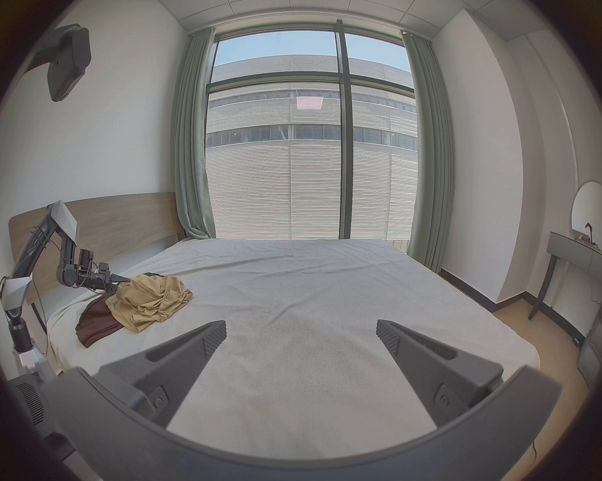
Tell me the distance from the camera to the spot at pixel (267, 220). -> approx. 158.0 centimetres
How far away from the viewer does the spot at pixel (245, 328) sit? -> approx. 45.0 centimetres
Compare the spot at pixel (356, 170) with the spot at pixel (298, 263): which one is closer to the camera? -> the spot at pixel (298, 263)
